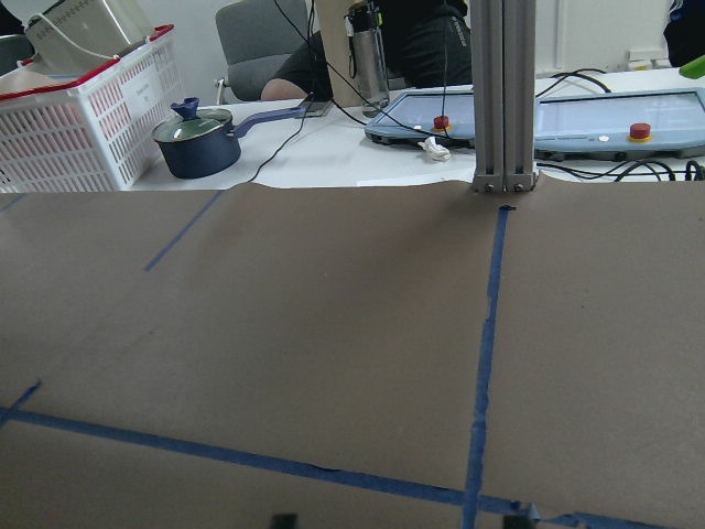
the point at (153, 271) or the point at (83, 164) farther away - the point at (83, 164)
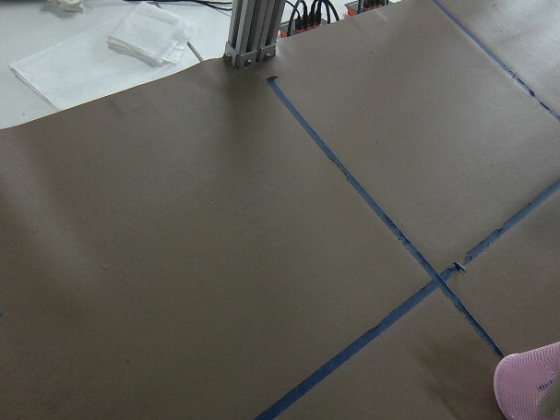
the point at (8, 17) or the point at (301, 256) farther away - the point at (8, 17)
